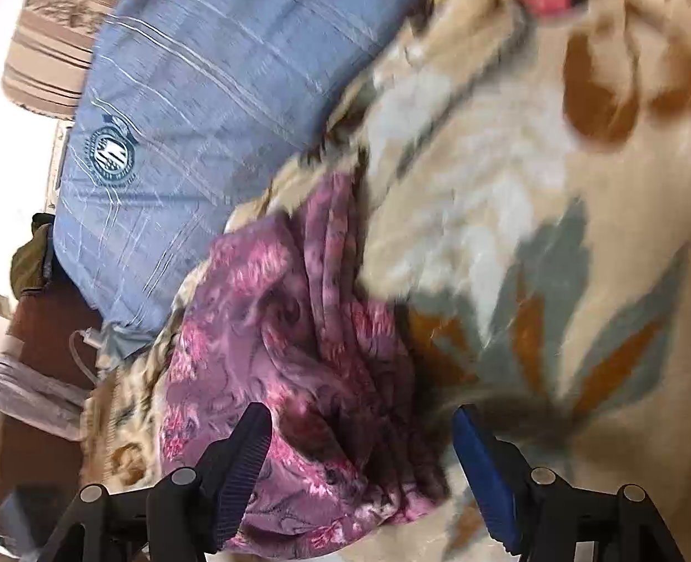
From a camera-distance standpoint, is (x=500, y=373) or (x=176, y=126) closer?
(x=500, y=373)

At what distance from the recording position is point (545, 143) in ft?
0.457

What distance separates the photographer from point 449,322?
0.148 m

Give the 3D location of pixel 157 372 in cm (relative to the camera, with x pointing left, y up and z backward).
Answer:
(35.5, -16.3, -55.6)

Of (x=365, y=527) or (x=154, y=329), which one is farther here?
(x=154, y=329)

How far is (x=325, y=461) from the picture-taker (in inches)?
4.74

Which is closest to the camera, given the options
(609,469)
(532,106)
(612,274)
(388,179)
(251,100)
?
(609,469)

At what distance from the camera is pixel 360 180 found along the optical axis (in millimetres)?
289

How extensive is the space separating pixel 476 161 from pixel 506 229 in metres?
0.045

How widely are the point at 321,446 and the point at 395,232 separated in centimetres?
11.4

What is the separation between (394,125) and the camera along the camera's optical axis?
0.872 feet

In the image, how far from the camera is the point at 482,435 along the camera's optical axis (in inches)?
3.50

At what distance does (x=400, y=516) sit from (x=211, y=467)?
96 millimetres

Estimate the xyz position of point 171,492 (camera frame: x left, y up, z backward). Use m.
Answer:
(0.041, -0.048, -0.061)

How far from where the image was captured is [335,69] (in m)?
0.326

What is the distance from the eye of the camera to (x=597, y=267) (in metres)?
0.106

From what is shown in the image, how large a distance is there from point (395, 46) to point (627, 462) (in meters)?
0.372

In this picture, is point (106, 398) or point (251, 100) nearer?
point (251, 100)

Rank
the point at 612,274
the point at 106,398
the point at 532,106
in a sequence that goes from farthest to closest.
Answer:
the point at 106,398, the point at 532,106, the point at 612,274

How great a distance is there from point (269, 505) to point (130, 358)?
695 millimetres

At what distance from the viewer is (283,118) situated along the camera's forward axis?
380 mm

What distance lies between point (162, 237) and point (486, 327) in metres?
0.571

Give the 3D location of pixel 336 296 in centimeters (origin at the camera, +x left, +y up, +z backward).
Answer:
(0.5, -0.8, -18.3)
